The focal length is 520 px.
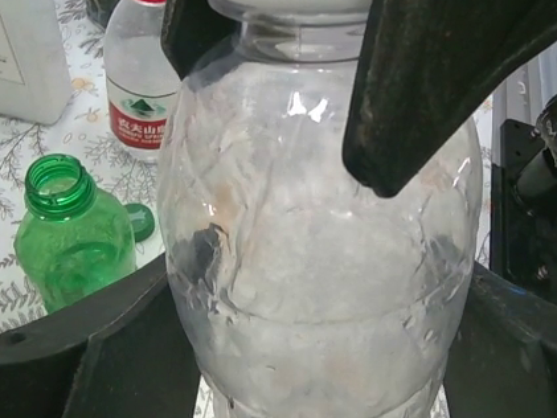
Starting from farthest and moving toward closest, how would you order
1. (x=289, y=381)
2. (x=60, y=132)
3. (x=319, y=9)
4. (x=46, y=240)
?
(x=60, y=132) → (x=46, y=240) → (x=289, y=381) → (x=319, y=9)

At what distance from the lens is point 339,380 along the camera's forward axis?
0.085 meters

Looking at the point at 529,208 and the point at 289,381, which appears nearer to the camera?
the point at 289,381

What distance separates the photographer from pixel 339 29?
0.222 feet

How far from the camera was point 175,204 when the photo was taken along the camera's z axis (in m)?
0.085

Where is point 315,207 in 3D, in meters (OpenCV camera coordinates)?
(0.005, 0.000, 0.074)

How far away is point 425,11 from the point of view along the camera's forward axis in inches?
2.36

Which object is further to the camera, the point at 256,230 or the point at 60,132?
the point at 60,132

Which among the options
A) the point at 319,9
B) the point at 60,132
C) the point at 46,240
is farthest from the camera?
the point at 60,132

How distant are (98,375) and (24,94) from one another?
402mm

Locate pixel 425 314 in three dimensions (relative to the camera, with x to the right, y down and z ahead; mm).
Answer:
(24, 17, 85)

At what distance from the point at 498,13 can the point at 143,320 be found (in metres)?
0.077

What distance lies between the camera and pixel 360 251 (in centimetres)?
7.5

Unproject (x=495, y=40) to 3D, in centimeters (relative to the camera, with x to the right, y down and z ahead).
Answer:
(3.3, -2.5, 7.4)

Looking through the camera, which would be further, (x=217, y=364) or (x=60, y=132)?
(x=60, y=132)

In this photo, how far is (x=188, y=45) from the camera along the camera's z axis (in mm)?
93

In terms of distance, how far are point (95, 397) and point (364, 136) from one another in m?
0.053

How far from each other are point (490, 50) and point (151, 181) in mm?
393

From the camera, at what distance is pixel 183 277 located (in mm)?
88

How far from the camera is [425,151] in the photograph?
0.074 m

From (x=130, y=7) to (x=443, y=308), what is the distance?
1.019 ft

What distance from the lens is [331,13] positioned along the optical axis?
6.6 cm

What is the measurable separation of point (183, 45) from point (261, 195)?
0.113 feet
